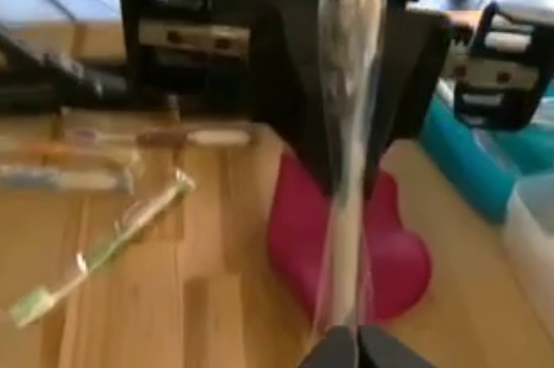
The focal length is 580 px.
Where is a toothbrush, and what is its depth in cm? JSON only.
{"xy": [40, 301], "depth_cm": 43.4}
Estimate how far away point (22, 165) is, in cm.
52.8
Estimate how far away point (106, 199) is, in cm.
51.0
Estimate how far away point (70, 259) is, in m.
0.47
